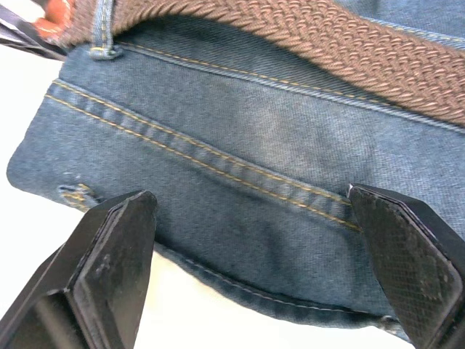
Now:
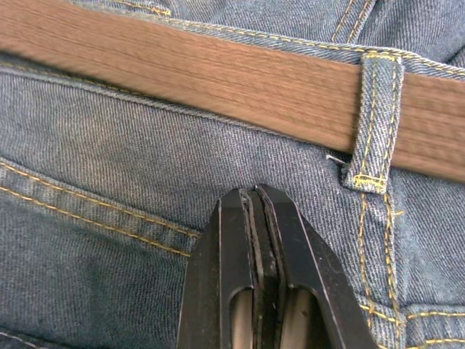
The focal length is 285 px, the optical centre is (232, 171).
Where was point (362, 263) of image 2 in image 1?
out of view
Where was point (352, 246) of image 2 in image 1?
out of view
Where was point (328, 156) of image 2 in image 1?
out of view
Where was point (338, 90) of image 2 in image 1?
out of view
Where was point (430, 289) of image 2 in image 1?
out of view
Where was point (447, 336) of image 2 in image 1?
out of view
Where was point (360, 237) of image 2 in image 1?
out of view
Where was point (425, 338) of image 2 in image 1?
out of view
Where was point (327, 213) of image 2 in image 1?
out of view
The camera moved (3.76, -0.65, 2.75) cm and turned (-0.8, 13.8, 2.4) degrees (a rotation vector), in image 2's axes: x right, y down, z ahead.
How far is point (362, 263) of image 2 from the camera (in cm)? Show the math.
Same point in image 1: out of view, so can't triangulate
Estimated depth ~ 8.9 cm
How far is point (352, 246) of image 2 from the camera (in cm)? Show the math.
Same point in image 1: out of view, so can't triangulate
Estimated depth ~ 9.1 cm
